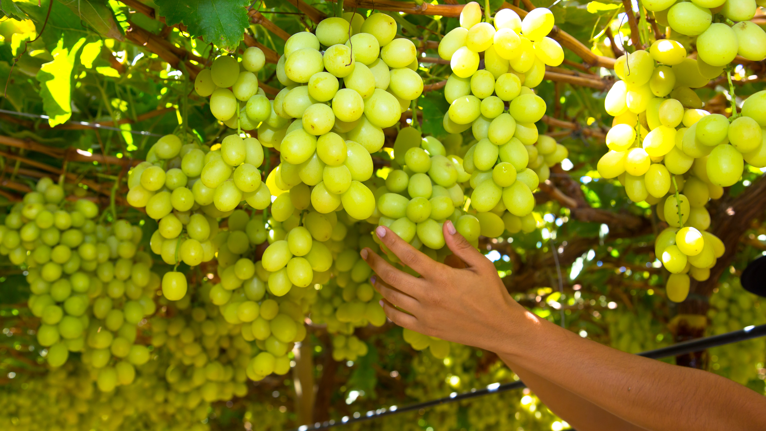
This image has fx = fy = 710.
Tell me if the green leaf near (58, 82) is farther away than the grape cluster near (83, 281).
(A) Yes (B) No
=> (B)
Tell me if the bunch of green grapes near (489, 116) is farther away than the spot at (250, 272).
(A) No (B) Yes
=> (A)
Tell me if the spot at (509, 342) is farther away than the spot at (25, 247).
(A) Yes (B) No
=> (B)
